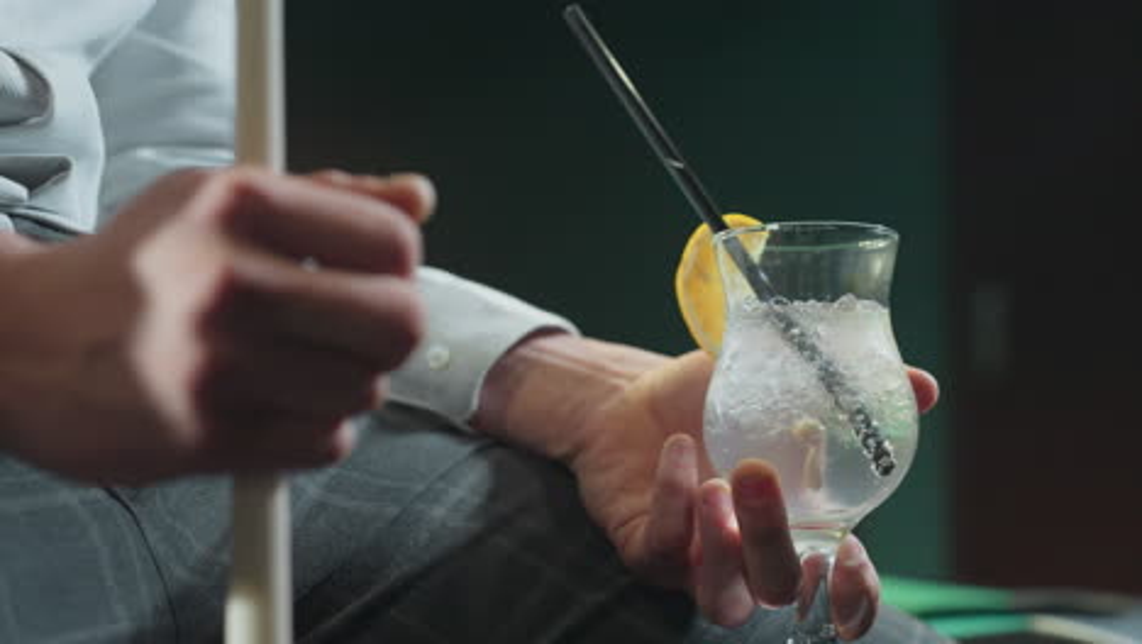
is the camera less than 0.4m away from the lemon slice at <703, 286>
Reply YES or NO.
NO
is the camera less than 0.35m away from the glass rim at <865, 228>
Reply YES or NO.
NO
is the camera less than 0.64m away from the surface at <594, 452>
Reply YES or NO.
NO
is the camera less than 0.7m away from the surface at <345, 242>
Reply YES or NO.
YES
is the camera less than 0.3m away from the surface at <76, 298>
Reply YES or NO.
NO
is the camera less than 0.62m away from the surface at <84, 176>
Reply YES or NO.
NO
